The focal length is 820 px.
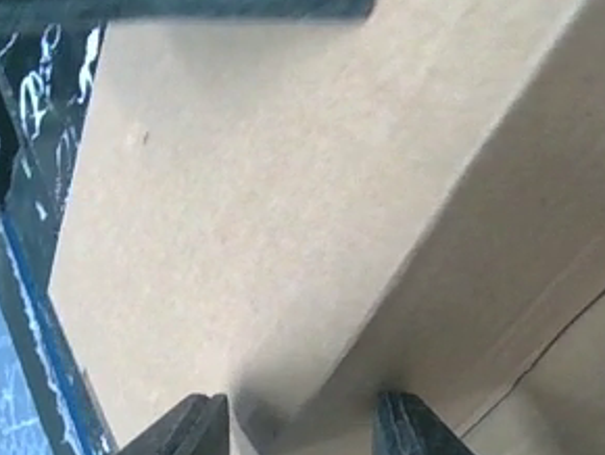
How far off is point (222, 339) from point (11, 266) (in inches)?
12.95

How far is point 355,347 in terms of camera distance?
0.122 metres

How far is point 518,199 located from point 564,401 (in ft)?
0.202

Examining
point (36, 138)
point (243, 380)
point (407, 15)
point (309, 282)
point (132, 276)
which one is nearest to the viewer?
point (407, 15)

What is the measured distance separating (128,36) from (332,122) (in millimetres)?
69

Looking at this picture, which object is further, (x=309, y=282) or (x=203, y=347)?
(x=203, y=347)

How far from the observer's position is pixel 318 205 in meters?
0.123

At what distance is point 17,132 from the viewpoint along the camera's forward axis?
0.419 metres

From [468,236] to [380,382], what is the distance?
0.038 metres

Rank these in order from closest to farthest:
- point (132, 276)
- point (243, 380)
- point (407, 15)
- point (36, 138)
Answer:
point (407, 15)
point (243, 380)
point (132, 276)
point (36, 138)

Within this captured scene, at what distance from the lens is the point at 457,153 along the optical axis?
0.099 m

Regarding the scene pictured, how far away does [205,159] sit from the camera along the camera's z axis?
0.150 meters

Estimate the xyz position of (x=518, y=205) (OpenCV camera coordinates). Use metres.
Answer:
(0.028, -0.003, 0.107)

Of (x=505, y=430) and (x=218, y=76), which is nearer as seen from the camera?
(x=218, y=76)

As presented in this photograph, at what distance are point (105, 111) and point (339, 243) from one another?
85 mm

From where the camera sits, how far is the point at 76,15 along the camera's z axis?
102mm

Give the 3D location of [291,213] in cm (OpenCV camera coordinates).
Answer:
(-0.2, -0.2, 12.9)

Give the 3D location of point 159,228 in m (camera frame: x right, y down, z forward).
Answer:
(-0.029, 0.001, 0.169)

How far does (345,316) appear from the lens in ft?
0.397

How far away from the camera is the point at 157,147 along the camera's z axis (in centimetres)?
16.6

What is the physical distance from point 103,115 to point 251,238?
63 millimetres

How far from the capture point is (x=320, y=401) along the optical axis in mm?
133
